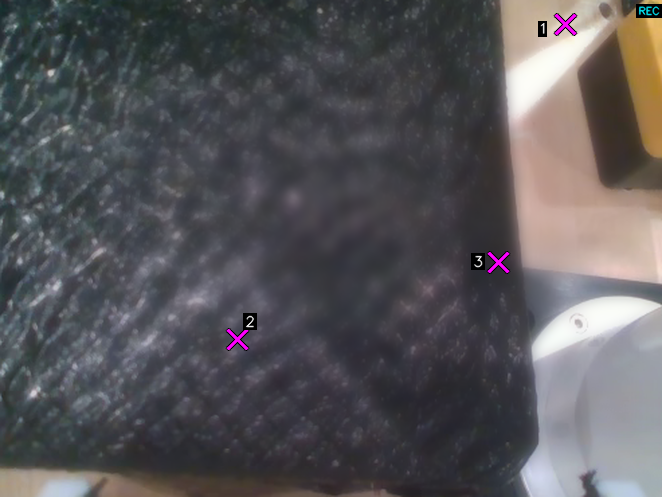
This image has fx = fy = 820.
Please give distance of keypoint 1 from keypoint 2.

Looks like 11.3 in.

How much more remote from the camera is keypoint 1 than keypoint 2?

That's about 8.0 in.

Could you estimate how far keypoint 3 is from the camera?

Its depth is about 10.4 in.

